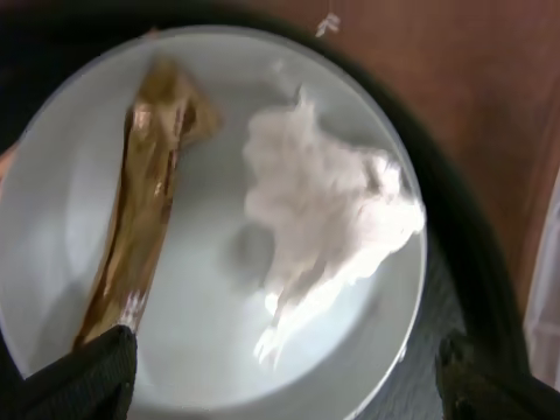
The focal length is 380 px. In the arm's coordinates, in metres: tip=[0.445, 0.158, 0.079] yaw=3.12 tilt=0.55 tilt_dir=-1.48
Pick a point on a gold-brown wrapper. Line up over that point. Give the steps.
Gold-brown wrapper: pixel (172, 117)
Spot straight below the gripper: (295, 304)
Error right in the picture ~ -0.056 m
Error up in the picture ~ 0.086 m
Picture right, in the arm's axes = (cos(yaw), sin(yaw)) = (cos(3.12), sin(3.12)) = (-1.000, 0.022)
Picture up, in the arm's axes = (-sin(yaw), cos(yaw)) = (-0.022, -1.000)
Move = error right * picture right + error up * picture up = -0.056 * (-1.000, 0.022) + 0.086 * (-0.022, -1.000) = (0.054, -0.087) m
Target = tip + move = (0.445, 0.158) + (0.054, -0.087) = (0.499, 0.071) m
Length of the move = sqrt(0.054**2 + (-0.087)**2) = 0.102 m
Lined up to begin with (within 0.02 m)? 0.102 >= 0.02, so no
